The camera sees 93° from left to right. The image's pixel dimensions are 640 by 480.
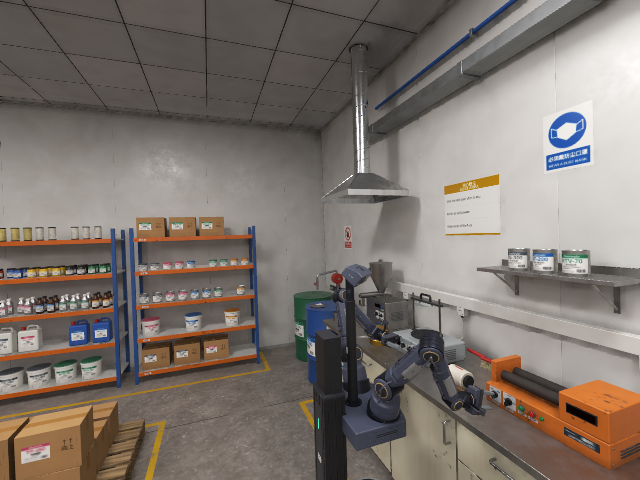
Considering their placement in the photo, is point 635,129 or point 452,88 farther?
point 452,88

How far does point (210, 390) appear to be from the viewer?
3510 mm

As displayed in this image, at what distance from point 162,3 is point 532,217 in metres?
2.935

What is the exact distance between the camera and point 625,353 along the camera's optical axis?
4.667 feet

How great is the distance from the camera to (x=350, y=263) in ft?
13.675

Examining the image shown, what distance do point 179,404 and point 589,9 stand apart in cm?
437.2

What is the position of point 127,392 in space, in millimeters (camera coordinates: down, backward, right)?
(1758, -3526, -2219)

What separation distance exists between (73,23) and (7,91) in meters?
1.890

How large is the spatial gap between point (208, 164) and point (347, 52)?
252.1 centimetres

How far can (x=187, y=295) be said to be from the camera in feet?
14.027

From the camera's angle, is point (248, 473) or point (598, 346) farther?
point (248, 473)

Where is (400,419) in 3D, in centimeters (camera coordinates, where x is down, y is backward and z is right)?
(83.6, -142.4, 37.5)

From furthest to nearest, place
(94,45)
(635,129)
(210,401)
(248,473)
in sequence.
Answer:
(210,401) → (94,45) → (248,473) → (635,129)

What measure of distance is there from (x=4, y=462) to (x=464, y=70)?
3.654 meters

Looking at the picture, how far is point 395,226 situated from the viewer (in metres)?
3.135

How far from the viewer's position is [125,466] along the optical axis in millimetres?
2174

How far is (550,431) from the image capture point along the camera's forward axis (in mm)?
1277

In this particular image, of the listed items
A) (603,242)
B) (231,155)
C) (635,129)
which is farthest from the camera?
(231,155)

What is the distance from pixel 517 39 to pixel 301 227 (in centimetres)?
362.7

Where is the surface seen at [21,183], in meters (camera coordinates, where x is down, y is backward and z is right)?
(-0.687, -3.721, -3.631)

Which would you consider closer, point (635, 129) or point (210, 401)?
point (635, 129)

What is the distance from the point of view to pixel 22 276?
11.129ft

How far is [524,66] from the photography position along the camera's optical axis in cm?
182.2
